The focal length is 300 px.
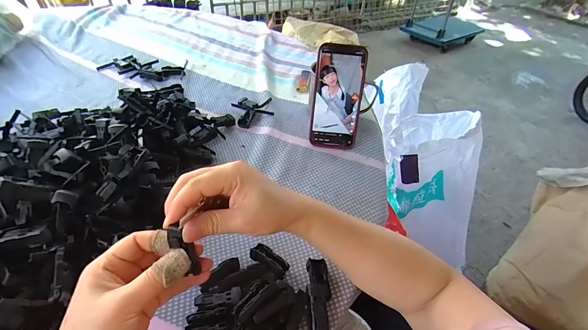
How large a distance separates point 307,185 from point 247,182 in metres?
0.19

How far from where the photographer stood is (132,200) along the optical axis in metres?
0.33

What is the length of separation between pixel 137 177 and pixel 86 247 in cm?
8.6

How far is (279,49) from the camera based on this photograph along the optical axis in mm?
786

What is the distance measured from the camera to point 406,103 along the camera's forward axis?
1.11 metres

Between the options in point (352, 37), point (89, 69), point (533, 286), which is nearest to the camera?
point (89, 69)

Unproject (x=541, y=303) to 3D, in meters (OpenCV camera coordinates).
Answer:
(0.853, 0.479, 1.023)

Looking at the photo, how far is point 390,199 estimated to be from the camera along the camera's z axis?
1.04 meters

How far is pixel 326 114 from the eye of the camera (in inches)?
19.08

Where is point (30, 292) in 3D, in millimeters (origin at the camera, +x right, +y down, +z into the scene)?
(-235, 114, 266)

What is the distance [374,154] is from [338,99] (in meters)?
0.11

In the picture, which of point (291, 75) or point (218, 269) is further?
point (291, 75)

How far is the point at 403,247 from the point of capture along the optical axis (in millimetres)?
326

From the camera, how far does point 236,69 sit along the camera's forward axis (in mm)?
675

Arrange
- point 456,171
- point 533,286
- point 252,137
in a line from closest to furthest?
point 252,137 → point 456,171 → point 533,286

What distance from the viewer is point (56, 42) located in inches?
28.42

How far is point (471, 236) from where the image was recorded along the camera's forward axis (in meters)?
1.33

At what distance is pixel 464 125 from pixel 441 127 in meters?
0.07

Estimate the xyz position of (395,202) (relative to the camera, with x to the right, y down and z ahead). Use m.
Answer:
(0.343, 0.125, 1.001)

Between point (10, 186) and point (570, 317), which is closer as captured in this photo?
point (10, 186)

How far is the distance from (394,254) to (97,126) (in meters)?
0.40

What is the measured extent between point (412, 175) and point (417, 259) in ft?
1.93
